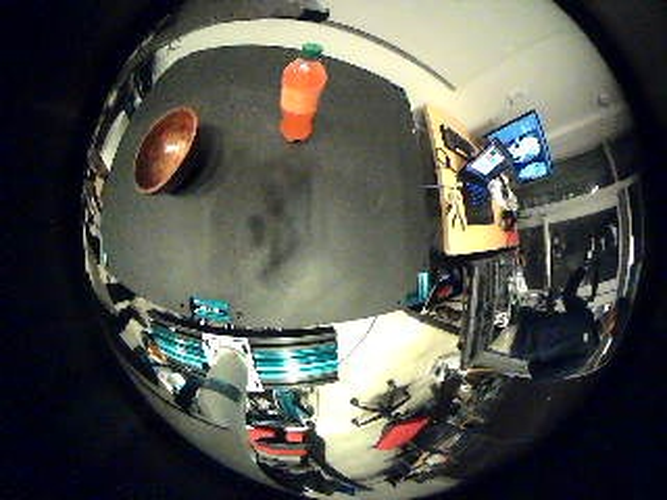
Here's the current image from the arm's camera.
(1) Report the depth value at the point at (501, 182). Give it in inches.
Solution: 39.0
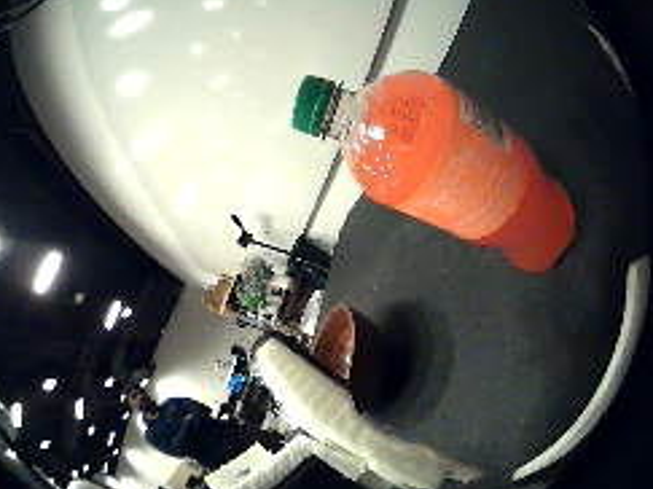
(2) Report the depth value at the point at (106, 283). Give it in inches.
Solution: 101.1
